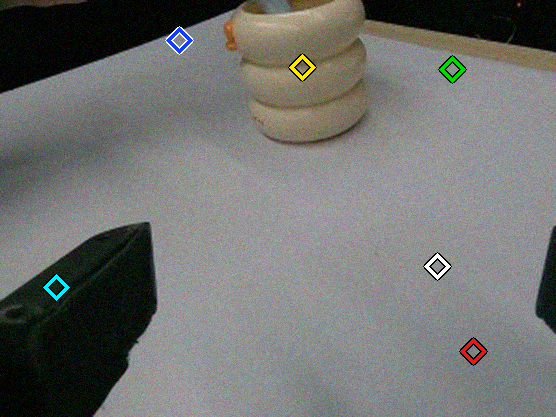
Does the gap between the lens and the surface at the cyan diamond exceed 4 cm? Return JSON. {"answer": true}
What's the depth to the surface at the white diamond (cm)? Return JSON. {"answer_cm": 20.7}
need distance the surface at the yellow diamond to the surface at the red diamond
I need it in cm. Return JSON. {"answer_cm": 20.9}
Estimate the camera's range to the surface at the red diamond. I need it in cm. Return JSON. {"answer_cm": 16.9}
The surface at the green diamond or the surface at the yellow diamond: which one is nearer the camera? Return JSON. {"answer": "surface at the yellow diamond"}
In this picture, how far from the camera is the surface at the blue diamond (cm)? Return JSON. {"answer_cm": 60.1}
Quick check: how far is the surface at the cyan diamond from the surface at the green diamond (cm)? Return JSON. {"answer_cm": 40.3}
